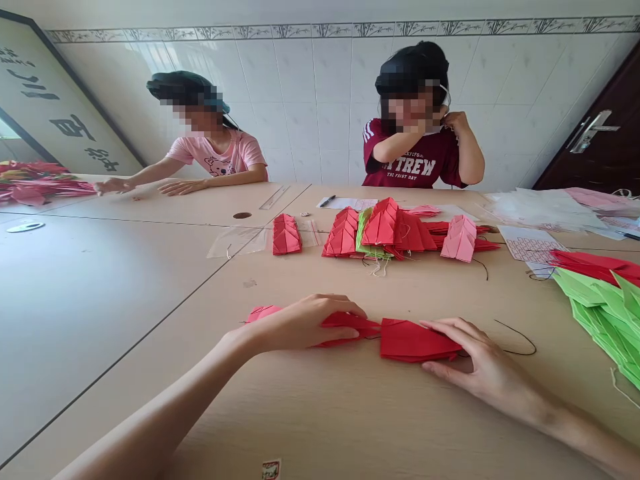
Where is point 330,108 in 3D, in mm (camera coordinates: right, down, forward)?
(83, -1244, 1510)

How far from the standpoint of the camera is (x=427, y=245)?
41.5 cm

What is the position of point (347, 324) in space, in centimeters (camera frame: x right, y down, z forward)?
(3.7, 14.5, 26.9)

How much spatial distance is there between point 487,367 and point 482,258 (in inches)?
12.34

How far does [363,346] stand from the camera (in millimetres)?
262

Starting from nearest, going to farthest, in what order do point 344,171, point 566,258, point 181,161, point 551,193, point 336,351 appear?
point 336,351, point 566,258, point 551,193, point 181,161, point 344,171

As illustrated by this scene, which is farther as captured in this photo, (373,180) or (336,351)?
(373,180)

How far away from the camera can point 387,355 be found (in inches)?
9.67

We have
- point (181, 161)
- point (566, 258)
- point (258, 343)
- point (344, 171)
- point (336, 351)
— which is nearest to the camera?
point (258, 343)

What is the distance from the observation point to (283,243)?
48.3 centimetres

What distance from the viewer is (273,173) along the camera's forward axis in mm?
2118

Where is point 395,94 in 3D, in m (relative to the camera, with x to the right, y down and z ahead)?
(0.232, -0.584, 0.615)

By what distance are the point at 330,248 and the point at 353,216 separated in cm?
14.9

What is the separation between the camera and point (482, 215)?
60.1cm

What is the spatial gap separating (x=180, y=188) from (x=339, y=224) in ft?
2.404

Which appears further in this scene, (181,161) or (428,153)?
(181,161)

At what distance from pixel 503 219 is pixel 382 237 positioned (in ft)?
1.557

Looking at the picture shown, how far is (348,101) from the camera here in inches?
57.29

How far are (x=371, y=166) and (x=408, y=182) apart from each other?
0.659ft

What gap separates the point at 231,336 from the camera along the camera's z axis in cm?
21.3

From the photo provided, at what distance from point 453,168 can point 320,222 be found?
672mm

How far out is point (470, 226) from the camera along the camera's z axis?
463mm

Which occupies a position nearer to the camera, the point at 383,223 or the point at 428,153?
the point at 383,223
